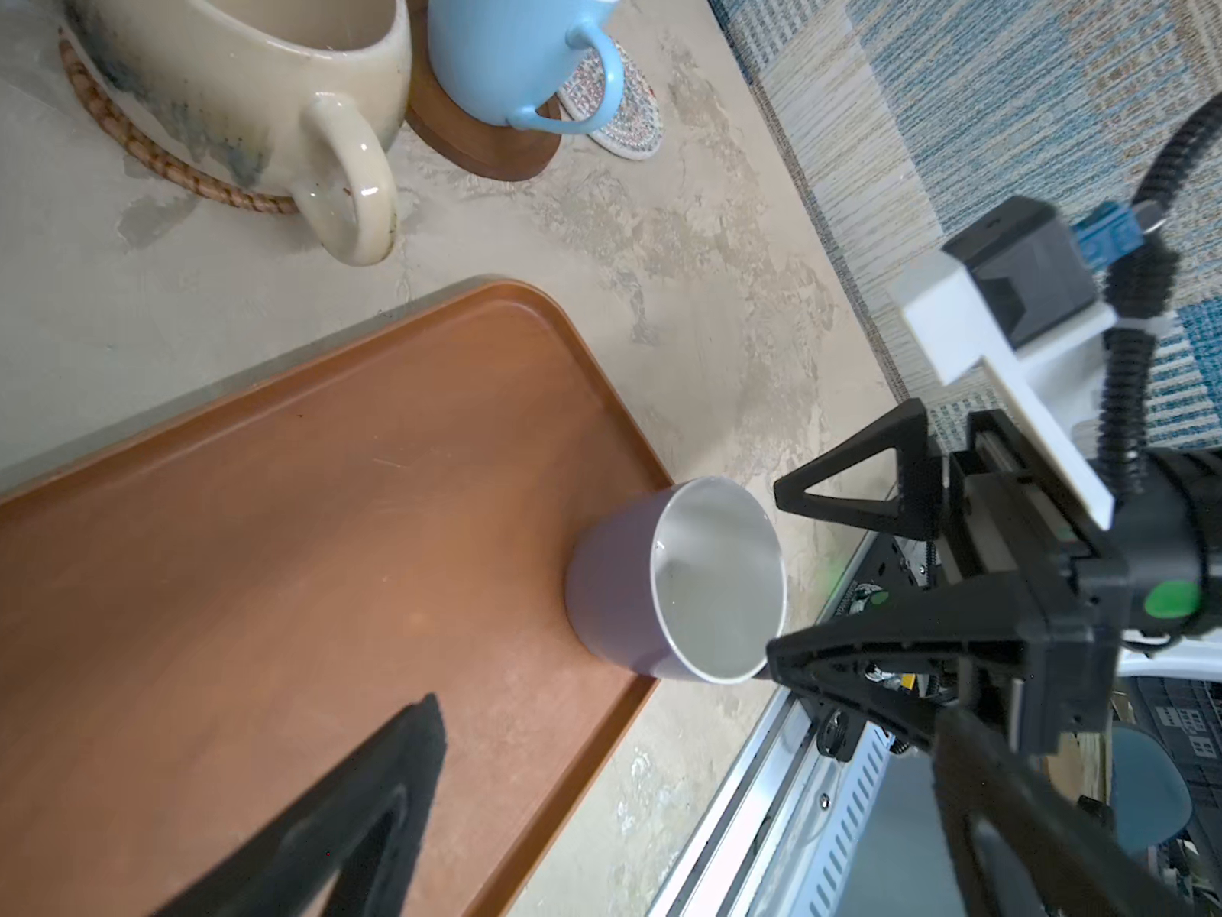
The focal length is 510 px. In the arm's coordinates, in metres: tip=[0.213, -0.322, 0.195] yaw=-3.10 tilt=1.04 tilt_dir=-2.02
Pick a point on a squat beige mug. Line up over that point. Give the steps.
Squat beige mug: at (264, 87)
Where the gripper would land: (420, 706)
Error right in the picture ~ -0.102 m
Error up in the picture ~ 0.176 m
Picture right, in the arm's axes = (cos(yaw), sin(yaw)) = (cos(-3.10), sin(-3.10)) = (-0.999, -0.042)
Picture up, in the arm's axes = (-sin(yaw), cos(yaw)) = (0.042, -0.999)
Move = error right * picture right + error up * picture up = -0.102 * (-0.999, -0.042) + 0.176 * (0.042, -0.999) = (0.109, -0.172) m
New position = tip + move = (0.213, -0.322) + (0.109, -0.172) = (0.322, -0.494) m
Length of the move = sqrt(0.109**2 + (-0.172)**2) = 0.204 m
Lined up to begin with (within 0.02 m)? 0.204 >= 0.02, so no
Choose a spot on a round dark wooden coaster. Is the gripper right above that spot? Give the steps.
Round dark wooden coaster: at (509, 154)
Where the gripper would land: (420, 706)
Error right in the picture ~ -0.006 m, after correcting for the viewing angle (in raw pixels, the point is right of the landing spot)
Error up in the picture ~ 0.288 m
Picture right, in the arm's axes = (cos(yaw), sin(yaw)) = (cos(-3.10), sin(-3.10)) = (-0.999, -0.042)
Picture up, in the arm's axes = (-sin(yaw), cos(yaw)) = (0.042, -0.999)
Move = error right * picture right + error up * picture up = -0.006 * (-0.999, -0.042) + 0.288 * (0.042, -0.999) = (0.018, -0.287) m
New position = tip + move = (0.213, -0.322) + (0.018, -0.287) = (0.231, -0.609) m
Length of the move = sqrt(0.018**2 + (-0.287)**2) = 0.288 m
Lined up (within 0.02 m)? 0.288 >= 0.02, so no
